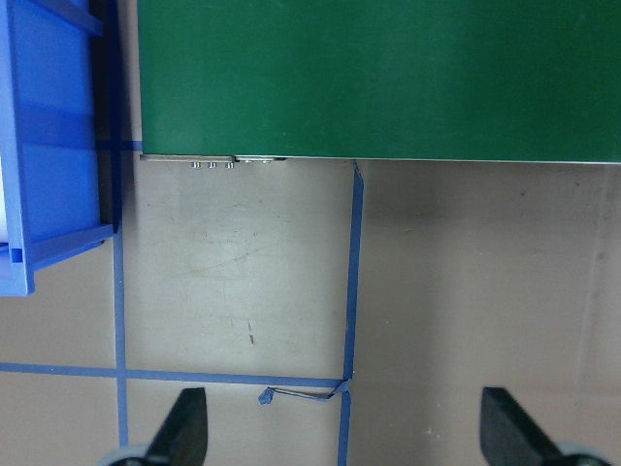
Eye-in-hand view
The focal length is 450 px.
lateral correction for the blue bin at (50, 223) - left 23 cm
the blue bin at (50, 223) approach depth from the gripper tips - 21 cm
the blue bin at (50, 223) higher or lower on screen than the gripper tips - higher
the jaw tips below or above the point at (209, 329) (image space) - below
